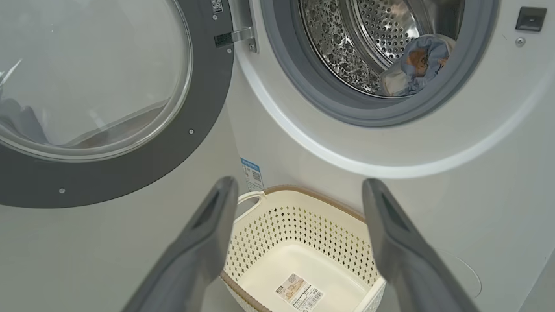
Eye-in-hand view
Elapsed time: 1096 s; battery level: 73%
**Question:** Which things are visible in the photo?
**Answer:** A front-loading washing machine with its door open, a bluish-grey and brown fabric item in the drum, a cream perforated basket with a label, and two gripper fingers are visible.

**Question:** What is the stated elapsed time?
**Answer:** 1096 s

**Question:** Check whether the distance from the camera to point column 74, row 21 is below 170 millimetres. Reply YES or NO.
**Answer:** NO

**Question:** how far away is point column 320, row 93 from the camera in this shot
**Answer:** Point column 320, row 93 has a depth from the camera of 513 millimetres.

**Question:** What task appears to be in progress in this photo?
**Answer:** The gripper appears to be transferring laundry between the machine's drum and the container below it.

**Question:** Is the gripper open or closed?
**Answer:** The gripper is open.

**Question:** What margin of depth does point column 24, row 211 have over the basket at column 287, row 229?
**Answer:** The camera's distance to point column 24, row 211 is greater than its distance to the basket at column 287, row 229 by 210 millimetres.

